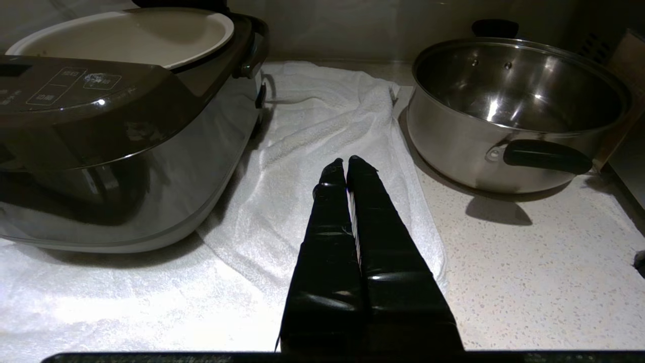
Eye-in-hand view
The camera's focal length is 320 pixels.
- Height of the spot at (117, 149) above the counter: 16.7 cm
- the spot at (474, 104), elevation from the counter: 3.6 cm
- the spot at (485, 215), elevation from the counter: 0.0 cm
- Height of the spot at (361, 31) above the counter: 8.7 cm
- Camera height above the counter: 31.6 cm
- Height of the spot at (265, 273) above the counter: 1.7 cm
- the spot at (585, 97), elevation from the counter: 8.5 cm
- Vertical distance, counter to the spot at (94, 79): 20.5 cm
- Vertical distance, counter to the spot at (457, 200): 0.0 cm
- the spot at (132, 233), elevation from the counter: 8.1 cm
